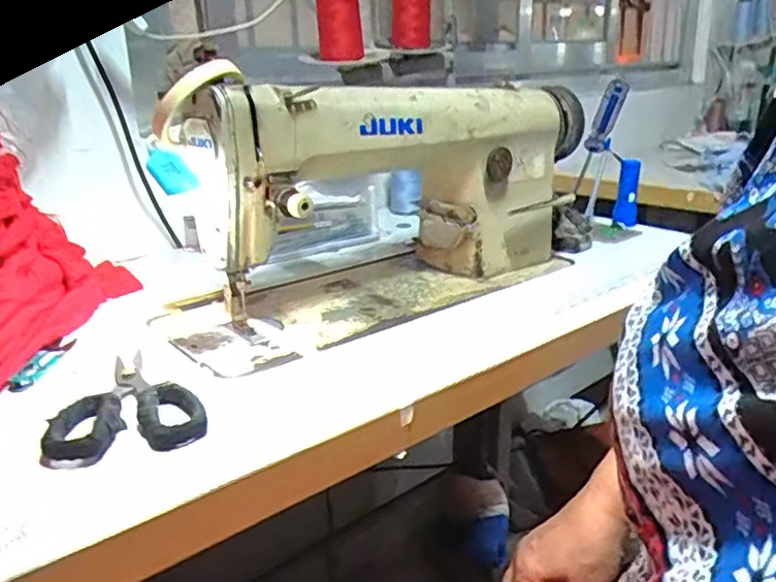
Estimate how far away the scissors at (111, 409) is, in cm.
46.8
